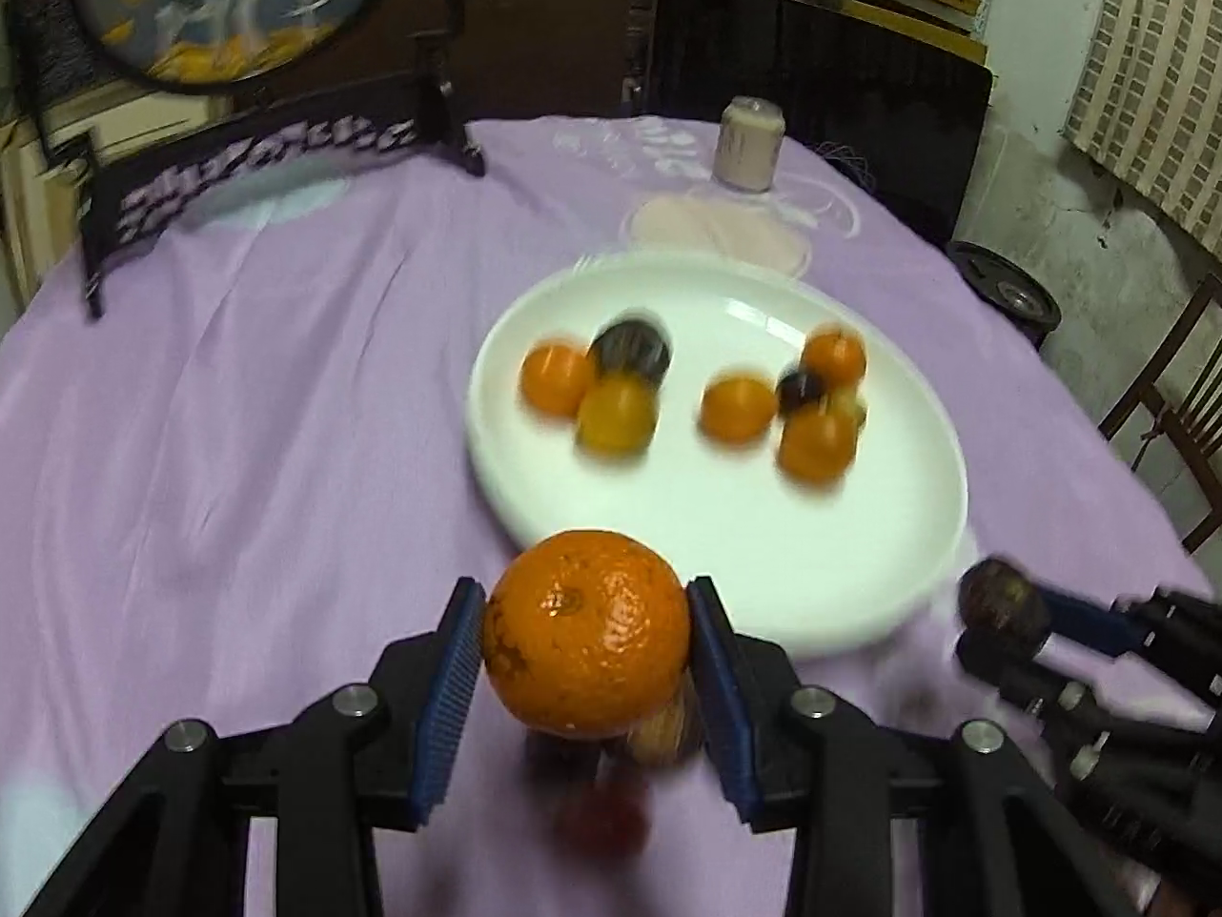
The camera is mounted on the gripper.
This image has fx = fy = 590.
Would a person facing the camera need to reach to their right to get the white oval plate at [811, 569]? No
With only the camera's flash lighting them and equally reflective surfaces, which should I tell someone will look brighter, the cherry tomato at [558, 371] or the mandarin at [583, 634]? The mandarin
Would it be wrong to say the part of the white oval plate at [811, 569] is in the right half of the picture? No
Using the usual image convention with the origin at the top-left corner, which has a greater row index: the cherry tomato at [558, 371] or the mandarin at [583, 634]? The mandarin
Turn the image upside down: which of the cherry tomato at [558, 371] or the mandarin at [583, 634] would now appear lower? The cherry tomato
